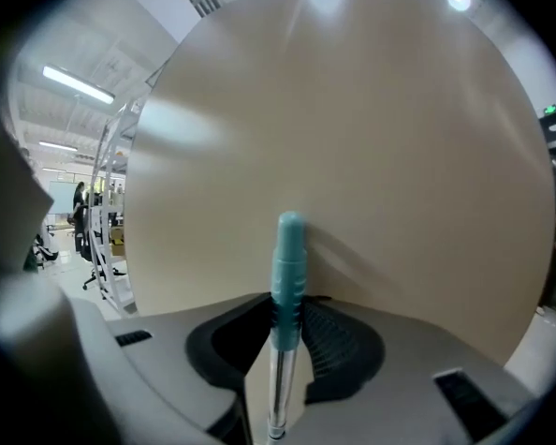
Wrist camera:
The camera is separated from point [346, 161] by 4.0 inches.
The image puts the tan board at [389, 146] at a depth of 3.6 inches.
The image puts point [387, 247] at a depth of 3.5 inches.
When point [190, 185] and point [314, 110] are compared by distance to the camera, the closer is point [314, 110].
